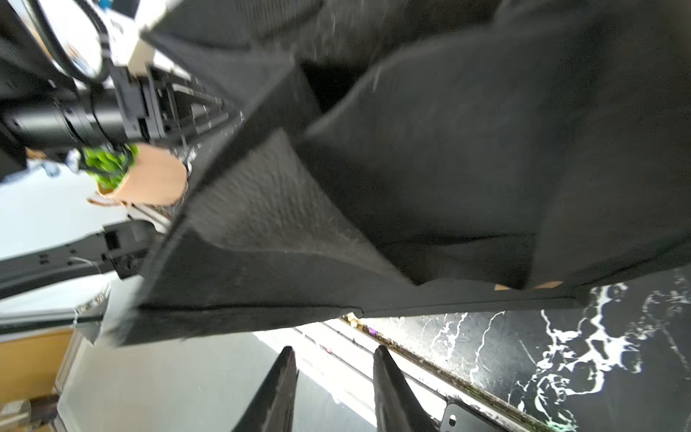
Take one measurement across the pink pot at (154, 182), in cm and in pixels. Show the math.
Actual span ≈ 11.2 cm
Opposite edges: (130, 168), (170, 204)
Apparent span = √((170 - 130)² + (204 - 168)²) = 54 px
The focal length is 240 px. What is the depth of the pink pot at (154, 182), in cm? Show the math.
Depth = focal length · actual span / apparent span = 240 · 11.2 / 54 = 49.8 cm
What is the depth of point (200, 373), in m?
0.447
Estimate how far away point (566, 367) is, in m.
0.249
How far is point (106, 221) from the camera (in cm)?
63.1
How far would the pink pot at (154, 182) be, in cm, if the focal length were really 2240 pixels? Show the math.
Depth = focal length · actual span / apparent span = 2240 · 11.2 / 54 = 464.6 cm
